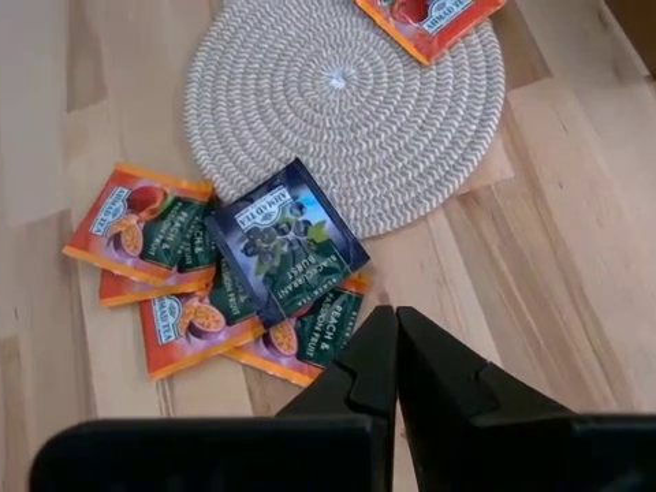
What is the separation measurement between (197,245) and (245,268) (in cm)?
3.5

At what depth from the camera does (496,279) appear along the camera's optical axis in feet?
0.748

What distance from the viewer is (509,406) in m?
0.058

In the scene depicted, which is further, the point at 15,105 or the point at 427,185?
the point at 15,105

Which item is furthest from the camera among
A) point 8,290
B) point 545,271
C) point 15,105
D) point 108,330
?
point 15,105

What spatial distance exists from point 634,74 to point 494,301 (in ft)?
0.505

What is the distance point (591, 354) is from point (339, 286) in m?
0.130

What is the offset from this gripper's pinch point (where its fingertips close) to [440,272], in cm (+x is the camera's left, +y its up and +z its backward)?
(-4.3, 0.4, -12.7)

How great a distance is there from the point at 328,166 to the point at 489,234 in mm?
98

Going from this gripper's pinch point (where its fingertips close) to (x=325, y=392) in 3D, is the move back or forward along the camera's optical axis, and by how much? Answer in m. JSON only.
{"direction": "back", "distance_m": 0.044}

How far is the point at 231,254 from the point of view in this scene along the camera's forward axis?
248mm

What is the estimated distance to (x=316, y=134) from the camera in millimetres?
264

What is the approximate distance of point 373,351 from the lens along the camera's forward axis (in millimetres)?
78

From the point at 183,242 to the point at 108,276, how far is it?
0.050 m

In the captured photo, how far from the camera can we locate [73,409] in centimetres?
25.9

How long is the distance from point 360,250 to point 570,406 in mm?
129

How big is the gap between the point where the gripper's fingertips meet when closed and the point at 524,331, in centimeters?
14.0

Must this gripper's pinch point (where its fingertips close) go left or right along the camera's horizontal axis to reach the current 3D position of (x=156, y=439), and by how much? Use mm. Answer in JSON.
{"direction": "left", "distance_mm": 31}

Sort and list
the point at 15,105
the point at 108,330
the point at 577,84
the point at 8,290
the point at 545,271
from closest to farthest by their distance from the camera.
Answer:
the point at 545,271 < the point at 577,84 < the point at 108,330 < the point at 8,290 < the point at 15,105

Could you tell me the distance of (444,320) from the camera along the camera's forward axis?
0.750 feet

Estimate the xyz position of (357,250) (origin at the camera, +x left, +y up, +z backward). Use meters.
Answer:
(-0.016, -0.003, -0.235)

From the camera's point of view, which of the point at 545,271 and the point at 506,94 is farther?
the point at 506,94

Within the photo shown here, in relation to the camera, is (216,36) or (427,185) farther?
(216,36)

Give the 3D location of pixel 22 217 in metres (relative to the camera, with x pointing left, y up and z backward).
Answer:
(0.198, 0.018, -0.299)

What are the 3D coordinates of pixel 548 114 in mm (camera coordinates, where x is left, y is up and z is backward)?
(-126, 75, -244)

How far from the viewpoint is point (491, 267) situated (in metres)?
0.230

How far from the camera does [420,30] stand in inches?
10.28
